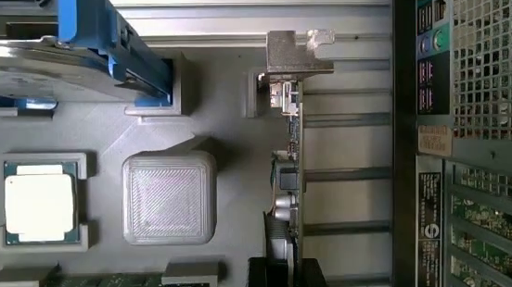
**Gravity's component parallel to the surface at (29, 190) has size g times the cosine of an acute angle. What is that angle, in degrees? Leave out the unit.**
90

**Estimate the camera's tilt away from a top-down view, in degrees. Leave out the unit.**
5

